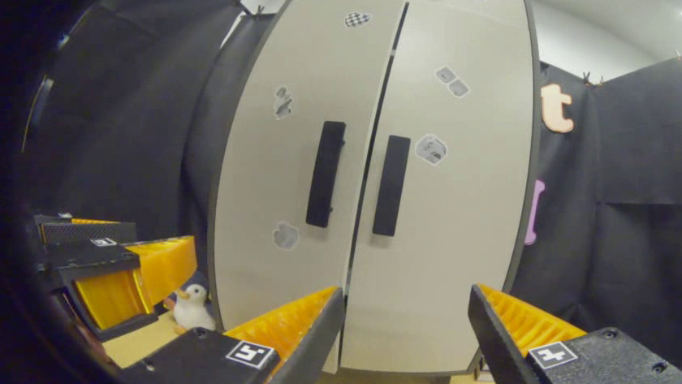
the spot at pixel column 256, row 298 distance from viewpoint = 0.363 m
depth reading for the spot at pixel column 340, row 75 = 0.345 m
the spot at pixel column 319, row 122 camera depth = 0.349 m
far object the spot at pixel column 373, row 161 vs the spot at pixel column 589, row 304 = the spot at pixel column 589, row 304
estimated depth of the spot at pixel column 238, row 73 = 0.748 m
